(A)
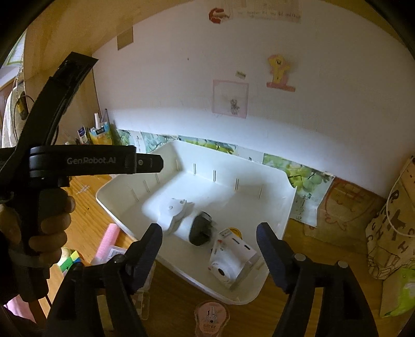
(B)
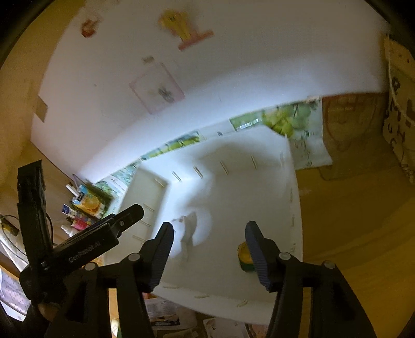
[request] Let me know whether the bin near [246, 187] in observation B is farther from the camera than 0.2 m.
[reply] yep
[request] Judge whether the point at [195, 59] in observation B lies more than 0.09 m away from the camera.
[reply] yep
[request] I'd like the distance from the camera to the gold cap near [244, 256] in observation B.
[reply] Roughly 0.171 m.
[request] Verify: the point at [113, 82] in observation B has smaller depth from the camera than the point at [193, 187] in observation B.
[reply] yep
